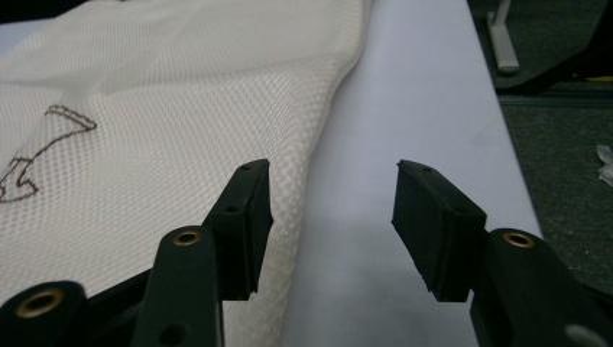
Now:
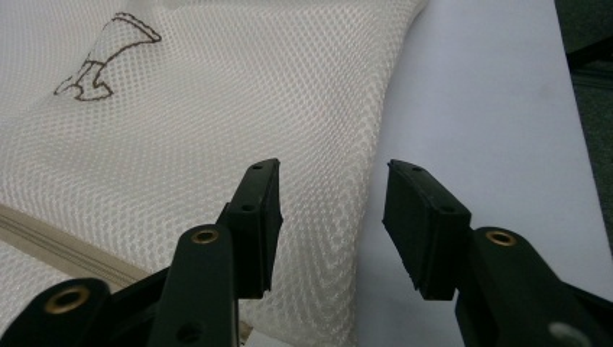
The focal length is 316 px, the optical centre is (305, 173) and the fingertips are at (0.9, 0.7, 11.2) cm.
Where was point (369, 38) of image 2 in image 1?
[288, 106]
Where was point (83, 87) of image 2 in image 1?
[5, 188]
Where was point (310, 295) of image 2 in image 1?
out of view
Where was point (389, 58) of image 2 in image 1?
[310, 121]
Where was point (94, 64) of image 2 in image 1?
[21, 161]
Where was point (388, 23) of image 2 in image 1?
[305, 91]
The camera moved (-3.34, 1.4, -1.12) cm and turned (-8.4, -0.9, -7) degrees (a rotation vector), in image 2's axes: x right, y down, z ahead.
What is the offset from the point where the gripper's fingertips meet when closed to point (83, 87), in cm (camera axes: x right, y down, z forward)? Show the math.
Match in image 1: (5, 188)
Lens distortion: small
With the camera's turn undone = (5, 188) rotated by (8.4, 0.9, 7) degrees = (14, 105)
Shift in x = 14 - 83 = -69 px
Pixels from centre = 14 - 305 = -291 px
Depth = (focal length * move right - pixels from centre * move ahead) / shift = (316 * (-3.34) - (-291) * (-1.12)) / (-69) = (-1055.44 - 325.92) / (-69) = -1381.36 / (-69) = 20.0 cm
Right of the camera ~ -14.3 cm
Down from the camera ~ -5.5 cm
From the fingertips = (right, down, depth) - fingertips = (-14.3, -5.5, 20.0) - (0.9, 0.7, 11.2) = (-15.2, -6.2, 8.8) cm
If I closed now, would that point be between the fingertips? no
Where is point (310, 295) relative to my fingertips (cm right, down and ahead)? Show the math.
Match in image 1: out of view, so can't triangulate
Depth ~ 9.8 cm
Right of the camera = (x - centre x) * depth / focal length = (310 - 305) * 9.8 / 316 = 0.2 cm
Down from the camera = (y - centre y) * depth / focal length = (295 - 173) * 9.8 / 316 = 3.8 cm
From the fingertips = (right, down, depth) - fingertips = (0.2, 3.8, 9.8) - (0.9, 0.7, 11.2) = (-0.7, 3.1, -1.4) cm
If I closed now, would that point be between the fingertips? no
